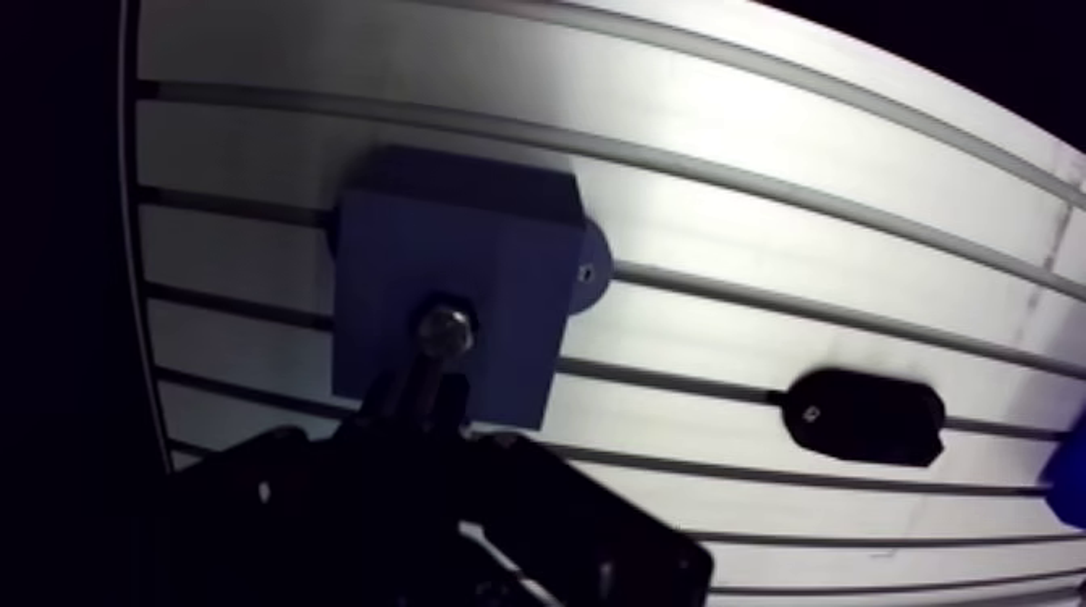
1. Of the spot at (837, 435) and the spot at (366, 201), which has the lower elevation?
spot at (837, 435)
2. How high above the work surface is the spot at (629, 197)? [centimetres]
0.0
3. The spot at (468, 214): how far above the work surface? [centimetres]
7.0
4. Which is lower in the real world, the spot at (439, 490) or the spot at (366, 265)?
spot at (366, 265)
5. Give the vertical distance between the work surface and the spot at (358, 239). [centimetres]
7.1
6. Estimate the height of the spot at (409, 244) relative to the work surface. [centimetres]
7.1
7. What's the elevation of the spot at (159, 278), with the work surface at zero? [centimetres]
0.0
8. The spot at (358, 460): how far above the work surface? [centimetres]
15.2
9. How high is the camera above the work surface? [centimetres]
24.4
